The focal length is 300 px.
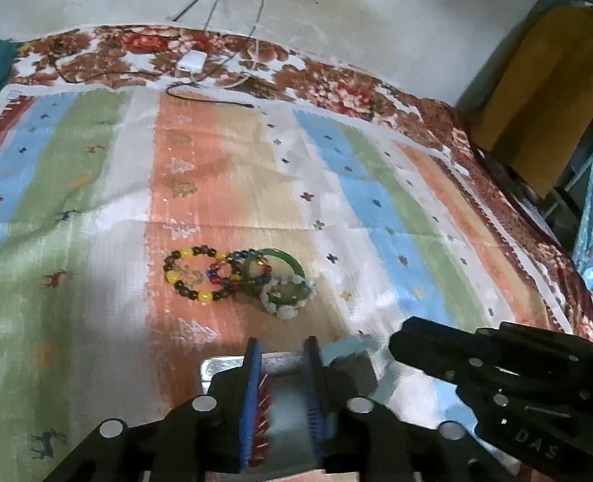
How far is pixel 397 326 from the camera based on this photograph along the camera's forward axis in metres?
0.36

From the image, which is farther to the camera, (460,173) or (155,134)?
(460,173)

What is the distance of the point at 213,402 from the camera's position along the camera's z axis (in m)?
0.07

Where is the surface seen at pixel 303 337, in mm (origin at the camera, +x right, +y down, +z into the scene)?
(7, 100, 306)

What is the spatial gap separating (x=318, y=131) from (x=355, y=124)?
0.19 meters

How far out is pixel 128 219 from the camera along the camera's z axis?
31.5 cm

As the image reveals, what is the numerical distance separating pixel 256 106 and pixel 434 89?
3.137 ft

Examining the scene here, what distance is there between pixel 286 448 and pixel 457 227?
24.36 inches

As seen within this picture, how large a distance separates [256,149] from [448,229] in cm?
43.9

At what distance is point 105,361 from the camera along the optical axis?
205mm

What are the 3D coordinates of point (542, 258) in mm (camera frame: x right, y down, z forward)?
(835, 29, 781)

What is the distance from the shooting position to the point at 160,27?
0.70m

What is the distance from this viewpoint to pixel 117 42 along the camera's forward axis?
61.6 cm

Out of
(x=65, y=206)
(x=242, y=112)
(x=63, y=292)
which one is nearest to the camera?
(x=63, y=292)

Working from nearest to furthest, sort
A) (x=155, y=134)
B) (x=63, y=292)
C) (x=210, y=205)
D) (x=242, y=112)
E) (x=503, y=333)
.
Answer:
(x=503, y=333)
(x=63, y=292)
(x=210, y=205)
(x=155, y=134)
(x=242, y=112)

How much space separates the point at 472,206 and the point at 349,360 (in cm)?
77.6

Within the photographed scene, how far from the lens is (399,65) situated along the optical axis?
1.04m

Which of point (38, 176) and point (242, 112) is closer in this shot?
point (38, 176)

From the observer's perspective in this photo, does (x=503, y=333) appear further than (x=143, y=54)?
No

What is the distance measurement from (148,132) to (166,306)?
322 mm

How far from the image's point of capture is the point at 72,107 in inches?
16.82

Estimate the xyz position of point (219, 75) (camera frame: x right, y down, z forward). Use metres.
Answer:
(-0.194, -0.439, 0.695)

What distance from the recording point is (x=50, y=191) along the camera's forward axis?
296 mm
